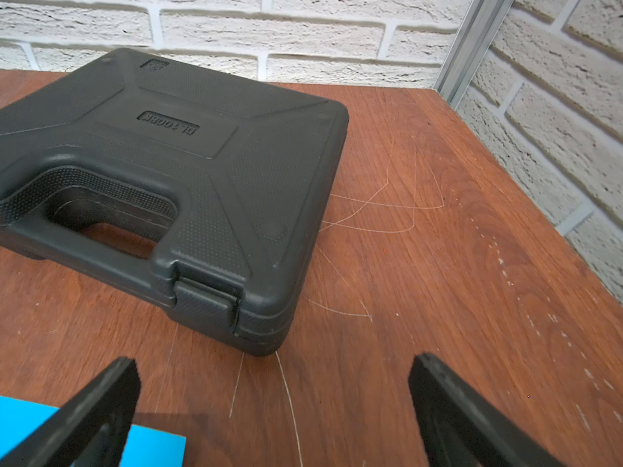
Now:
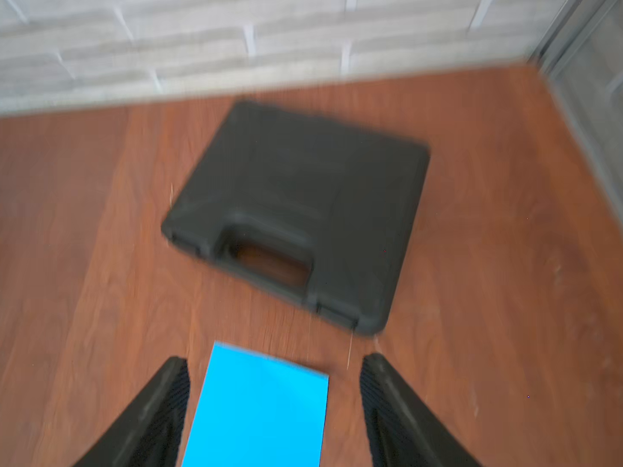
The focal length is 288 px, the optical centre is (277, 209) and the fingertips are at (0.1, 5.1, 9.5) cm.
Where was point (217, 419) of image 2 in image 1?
out of view
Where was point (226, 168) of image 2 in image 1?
[72, 103]
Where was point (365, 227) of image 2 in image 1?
[265, 171]
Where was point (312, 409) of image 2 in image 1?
out of view
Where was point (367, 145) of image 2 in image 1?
[276, 96]
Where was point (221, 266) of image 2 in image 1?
[16, 234]
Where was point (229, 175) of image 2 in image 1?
[75, 110]
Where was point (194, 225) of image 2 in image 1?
out of view
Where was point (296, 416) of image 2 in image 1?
out of view
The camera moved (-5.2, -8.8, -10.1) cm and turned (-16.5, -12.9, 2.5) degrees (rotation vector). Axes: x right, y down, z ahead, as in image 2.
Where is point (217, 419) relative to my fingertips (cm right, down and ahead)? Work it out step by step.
Same point in image 1: out of view, so can't triangulate
Depth: about 27.1 cm
Right of the camera: about -5.6 cm
Down from the camera: about 18.5 cm
Offset = (right, down, depth) - fingertips = (-5.6, 18.5, 27.1) - (0.1, 5.1, 9.5) = (-5.7, 13.4, 17.6) cm
Between the fingers? no
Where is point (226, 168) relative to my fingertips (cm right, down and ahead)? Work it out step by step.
Same point in image 1: (72, 103)
Lens distortion: small
With the camera's turn undone = (72, 103) rotated by (16.5, 12.9, -2.5) degrees = (130, 26)
Shift in y = 26 - 168 = -142 px
Pixels from centre = 26 - 209 = -183 px
Depth = (focal length * move down - pixels from centre * move ahead) / shift = (288 * (-8.8) - (-183) * (-10.1)) / (-142) = (-2534.4 - 1848.3) / (-142) = -4382.7 / (-142) = 30.9 cm
Right of the camera: about -5.4 cm
Down from the camera: about -4.1 cm
Offset = (right, down, depth) - fingertips = (-5.4, -4.1, 30.9) - (0.1, 5.1, 9.5) = (-5.5, -9.2, 21.4) cm
Between the fingers? no
